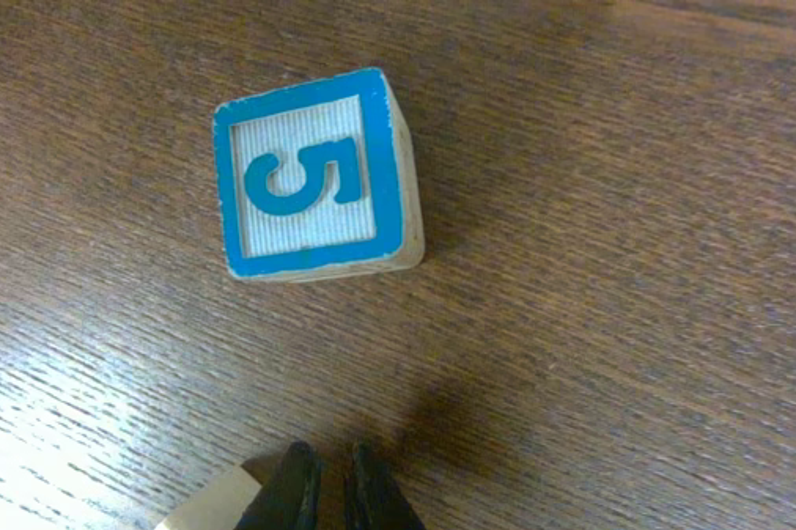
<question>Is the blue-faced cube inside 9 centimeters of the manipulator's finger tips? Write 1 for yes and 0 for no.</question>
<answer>1</answer>
